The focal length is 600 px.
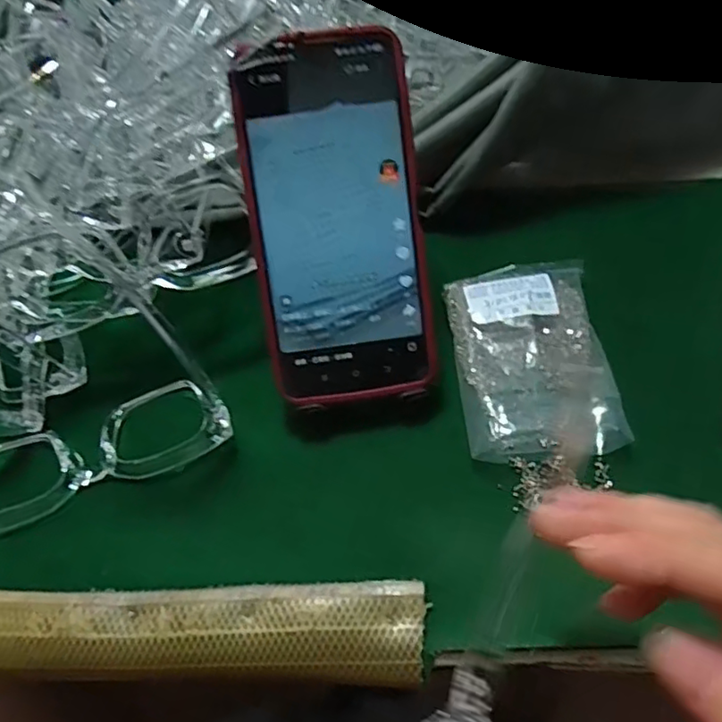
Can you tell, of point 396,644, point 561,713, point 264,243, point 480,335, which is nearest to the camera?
point 396,644

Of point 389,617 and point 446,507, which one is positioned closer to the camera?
point 389,617

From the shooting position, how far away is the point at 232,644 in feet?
0.86

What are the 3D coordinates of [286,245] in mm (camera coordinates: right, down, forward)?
(-36, -55, 289)

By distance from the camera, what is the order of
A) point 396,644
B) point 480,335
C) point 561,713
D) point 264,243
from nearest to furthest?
point 396,644 → point 264,243 → point 480,335 → point 561,713

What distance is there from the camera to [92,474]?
302 millimetres

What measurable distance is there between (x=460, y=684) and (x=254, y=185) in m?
0.23

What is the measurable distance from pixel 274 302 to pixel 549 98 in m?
0.20

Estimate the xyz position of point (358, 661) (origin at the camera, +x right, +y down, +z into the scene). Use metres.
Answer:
(-0.001, 0.127, 0.256)

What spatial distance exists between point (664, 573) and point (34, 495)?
0.28 m

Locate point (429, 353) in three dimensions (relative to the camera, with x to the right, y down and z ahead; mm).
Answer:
(34, -4, 300)

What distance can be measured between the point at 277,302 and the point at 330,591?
0.14 m

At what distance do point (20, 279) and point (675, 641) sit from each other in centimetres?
31.2

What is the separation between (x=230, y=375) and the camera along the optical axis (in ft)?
1.08

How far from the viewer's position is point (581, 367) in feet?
1.04

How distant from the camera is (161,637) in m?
0.26

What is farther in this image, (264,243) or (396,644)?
(264,243)

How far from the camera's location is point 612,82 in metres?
0.34

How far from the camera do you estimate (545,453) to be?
11.72 inches

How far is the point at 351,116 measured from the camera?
0.28 metres

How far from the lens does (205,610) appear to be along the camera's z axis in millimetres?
266

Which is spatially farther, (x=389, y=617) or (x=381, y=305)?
(x=381, y=305)
